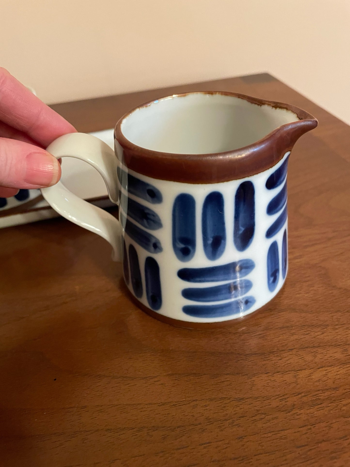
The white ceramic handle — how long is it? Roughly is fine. Estimated 0.07 m.
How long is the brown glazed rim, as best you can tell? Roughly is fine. 0.08 m, roughly.
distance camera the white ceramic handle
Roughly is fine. I'd say 0.30 m.
